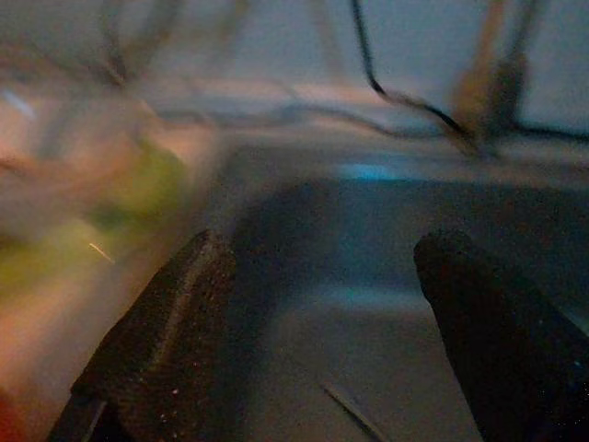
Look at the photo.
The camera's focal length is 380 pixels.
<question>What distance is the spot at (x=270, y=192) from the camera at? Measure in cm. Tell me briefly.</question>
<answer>Approximately 32 centimeters.</answer>
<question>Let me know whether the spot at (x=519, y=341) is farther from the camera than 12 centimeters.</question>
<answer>no</answer>
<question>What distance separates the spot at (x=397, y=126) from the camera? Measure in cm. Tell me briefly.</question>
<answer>Roughly 40 centimeters.</answer>
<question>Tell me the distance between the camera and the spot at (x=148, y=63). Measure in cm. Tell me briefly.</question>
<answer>Approximately 40 centimeters.</answer>
